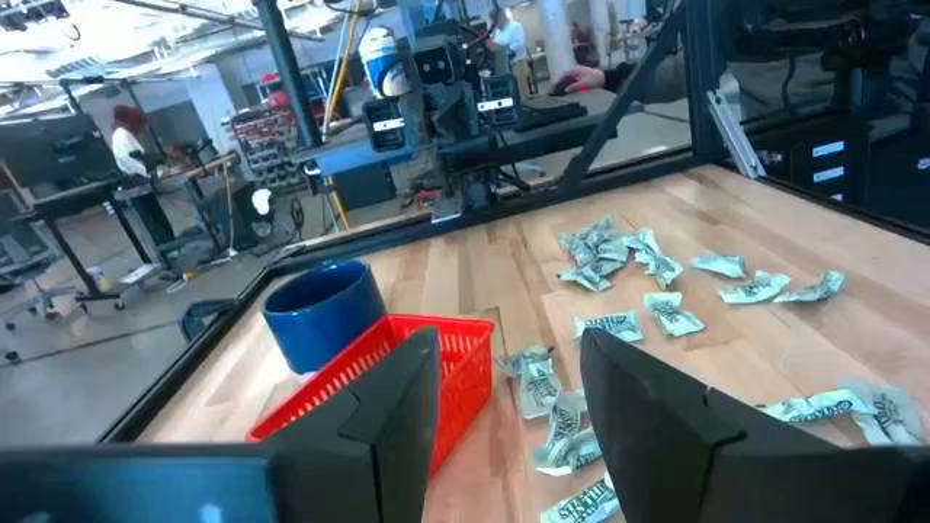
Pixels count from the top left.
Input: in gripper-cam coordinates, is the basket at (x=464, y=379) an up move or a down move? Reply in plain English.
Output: That's a move down.
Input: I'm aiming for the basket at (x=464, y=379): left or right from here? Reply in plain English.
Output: Left, as far as I can tell.
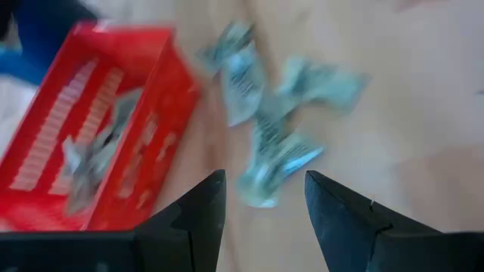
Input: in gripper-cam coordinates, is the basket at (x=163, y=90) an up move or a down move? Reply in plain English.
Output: That's a move up.
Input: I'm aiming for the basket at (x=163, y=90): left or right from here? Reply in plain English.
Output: Left, as far as I can tell.
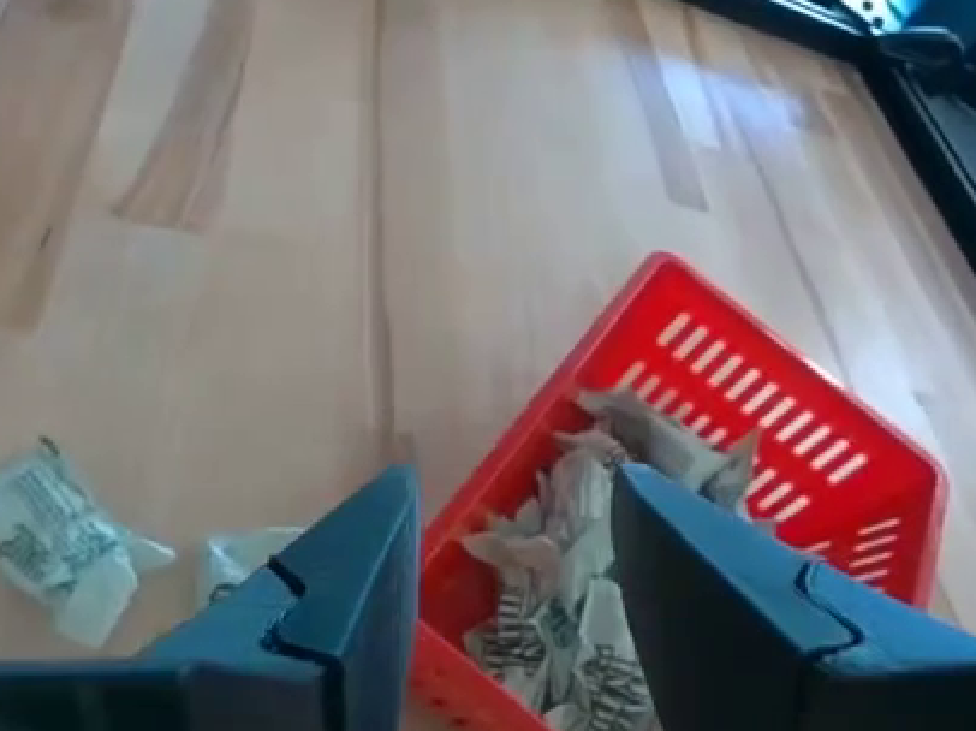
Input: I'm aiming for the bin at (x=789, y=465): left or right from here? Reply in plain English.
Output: Right, as far as I can tell.
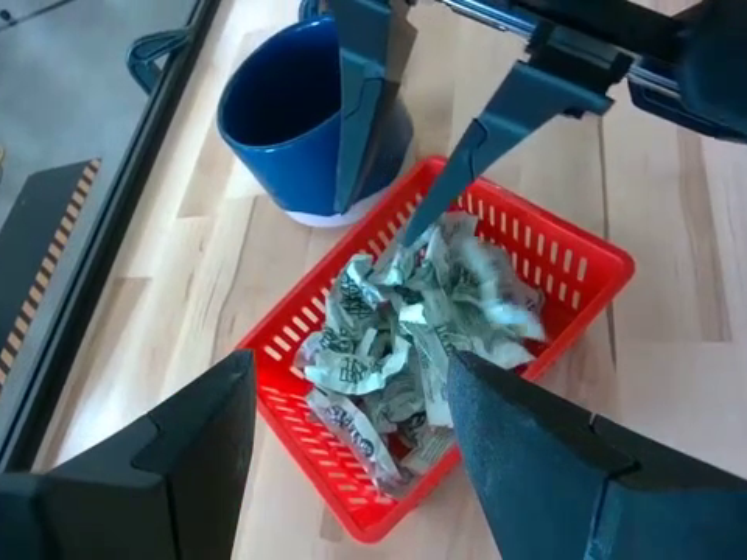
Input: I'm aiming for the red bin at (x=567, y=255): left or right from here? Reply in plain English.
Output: Right, as far as I can tell.
